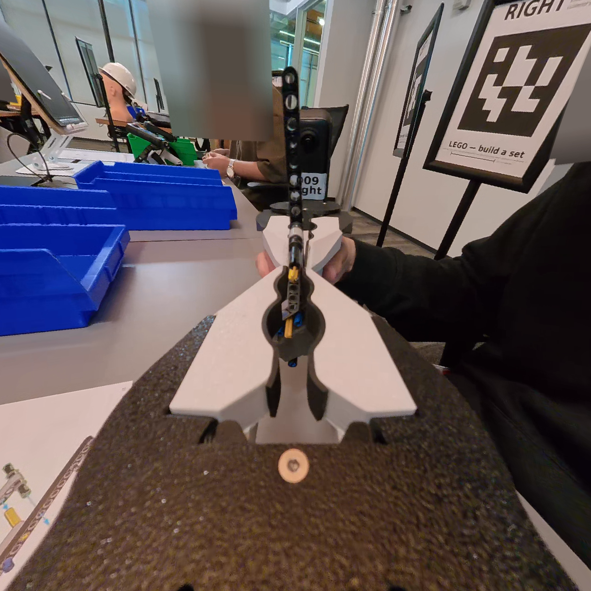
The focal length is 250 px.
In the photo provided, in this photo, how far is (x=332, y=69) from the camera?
10.461 feet

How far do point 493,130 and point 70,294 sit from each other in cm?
77.7

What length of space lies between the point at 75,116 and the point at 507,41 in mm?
1231

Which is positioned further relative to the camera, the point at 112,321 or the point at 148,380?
the point at 112,321

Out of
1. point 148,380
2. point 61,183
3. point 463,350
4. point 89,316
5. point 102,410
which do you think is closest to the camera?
point 148,380

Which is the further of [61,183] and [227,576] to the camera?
[61,183]

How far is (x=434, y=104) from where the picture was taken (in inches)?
99.48

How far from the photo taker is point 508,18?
464 millimetres

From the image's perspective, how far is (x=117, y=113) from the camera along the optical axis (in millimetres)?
2019

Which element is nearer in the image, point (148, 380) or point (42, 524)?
point (148, 380)

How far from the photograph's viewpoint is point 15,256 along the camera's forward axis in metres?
0.214

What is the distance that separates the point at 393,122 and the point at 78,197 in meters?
3.591

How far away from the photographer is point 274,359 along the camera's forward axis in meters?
0.079

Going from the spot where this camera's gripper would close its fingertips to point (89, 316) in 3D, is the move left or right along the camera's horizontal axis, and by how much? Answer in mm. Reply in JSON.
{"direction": "left", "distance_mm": 239}

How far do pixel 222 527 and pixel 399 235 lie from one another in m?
3.583

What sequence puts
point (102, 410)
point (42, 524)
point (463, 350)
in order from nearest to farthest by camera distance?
point (42, 524) → point (102, 410) → point (463, 350)

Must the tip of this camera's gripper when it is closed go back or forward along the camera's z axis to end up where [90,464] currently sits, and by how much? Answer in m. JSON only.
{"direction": "back", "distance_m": 0.099}

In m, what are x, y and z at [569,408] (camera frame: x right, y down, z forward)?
(0.264, 0.108, 0.238)

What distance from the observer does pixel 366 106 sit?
10.535 ft

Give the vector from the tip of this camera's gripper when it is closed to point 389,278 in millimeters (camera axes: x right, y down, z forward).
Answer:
(129, -9, 187)

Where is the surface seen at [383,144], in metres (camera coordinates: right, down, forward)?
(1.132, -1.952, 3.206)

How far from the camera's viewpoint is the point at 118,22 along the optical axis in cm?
437.9

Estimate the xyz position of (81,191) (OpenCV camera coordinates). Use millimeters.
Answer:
(-318, -154, 368)

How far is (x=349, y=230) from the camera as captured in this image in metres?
0.218

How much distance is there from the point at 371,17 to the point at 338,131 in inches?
129.46

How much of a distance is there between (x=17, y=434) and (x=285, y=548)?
0.865 feet

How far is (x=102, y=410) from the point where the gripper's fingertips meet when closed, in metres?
0.206
